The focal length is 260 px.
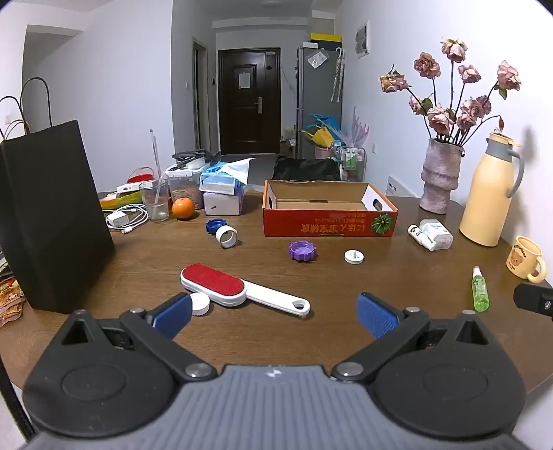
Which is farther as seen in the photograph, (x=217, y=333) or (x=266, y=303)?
(x=266, y=303)

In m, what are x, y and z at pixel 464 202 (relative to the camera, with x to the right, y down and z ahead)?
(0.822, -0.123, 0.900)

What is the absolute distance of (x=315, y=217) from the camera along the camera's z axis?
0.588 meters

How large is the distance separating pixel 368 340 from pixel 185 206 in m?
0.566

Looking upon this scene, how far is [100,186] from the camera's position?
2855 mm

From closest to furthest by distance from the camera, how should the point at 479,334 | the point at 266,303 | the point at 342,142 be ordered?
the point at 479,334 → the point at 266,303 → the point at 342,142

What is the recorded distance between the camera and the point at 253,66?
4.126 m

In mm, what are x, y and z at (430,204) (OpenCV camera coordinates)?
(520, -88, 757)

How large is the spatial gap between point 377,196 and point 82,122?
11.560ft

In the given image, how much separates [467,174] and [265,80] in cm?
438.0

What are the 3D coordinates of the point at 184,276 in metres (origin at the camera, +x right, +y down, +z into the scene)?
(-0.161, 0.081, 0.435)

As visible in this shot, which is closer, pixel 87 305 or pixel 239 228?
pixel 87 305

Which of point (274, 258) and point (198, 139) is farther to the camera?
point (198, 139)

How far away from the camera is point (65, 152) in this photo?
1.248 ft

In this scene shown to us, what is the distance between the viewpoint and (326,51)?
2592 mm

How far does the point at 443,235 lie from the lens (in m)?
0.545

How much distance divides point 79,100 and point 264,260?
350.7 centimetres

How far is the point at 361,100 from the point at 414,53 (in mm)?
1118

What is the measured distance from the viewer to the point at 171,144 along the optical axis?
8.836ft

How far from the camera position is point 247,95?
4401 millimetres

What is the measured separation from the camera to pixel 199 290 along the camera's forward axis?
1.370 feet

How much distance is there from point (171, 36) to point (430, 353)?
323.3 centimetres

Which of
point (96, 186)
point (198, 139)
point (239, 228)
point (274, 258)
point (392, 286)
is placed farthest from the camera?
point (198, 139)
